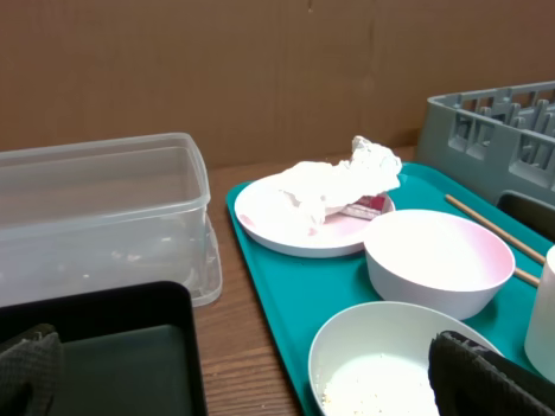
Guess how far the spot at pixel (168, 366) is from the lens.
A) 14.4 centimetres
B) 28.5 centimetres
B) 28.5 centimetres
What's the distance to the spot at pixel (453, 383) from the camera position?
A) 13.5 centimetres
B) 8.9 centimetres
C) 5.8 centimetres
B) 8.9 centimetres
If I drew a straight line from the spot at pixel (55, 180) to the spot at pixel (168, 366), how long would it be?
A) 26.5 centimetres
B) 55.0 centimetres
A) 26.5 centimetres
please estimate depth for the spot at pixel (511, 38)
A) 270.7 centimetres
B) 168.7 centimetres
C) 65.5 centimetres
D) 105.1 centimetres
C) 65.5 centimetres
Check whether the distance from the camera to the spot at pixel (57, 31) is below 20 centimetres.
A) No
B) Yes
A) No
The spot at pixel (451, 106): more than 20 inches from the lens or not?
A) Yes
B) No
A) Yes
